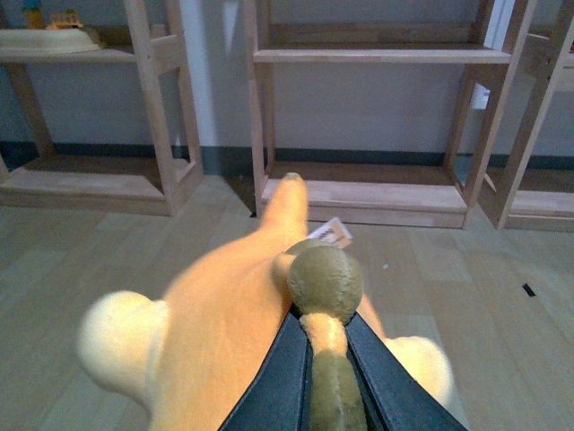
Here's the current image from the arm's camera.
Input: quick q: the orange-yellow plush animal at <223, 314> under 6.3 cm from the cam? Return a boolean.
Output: False
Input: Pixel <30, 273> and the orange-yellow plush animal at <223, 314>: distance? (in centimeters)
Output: Approximately 103.8 cm.
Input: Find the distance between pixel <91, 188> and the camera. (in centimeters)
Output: Approximately 121.2 cm.
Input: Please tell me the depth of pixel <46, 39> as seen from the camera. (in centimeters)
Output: Approximately 103.7 cm.
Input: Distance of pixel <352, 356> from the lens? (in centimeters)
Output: Approximately 7.4 cm.
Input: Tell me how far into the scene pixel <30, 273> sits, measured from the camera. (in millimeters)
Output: Approximately 926 mm.
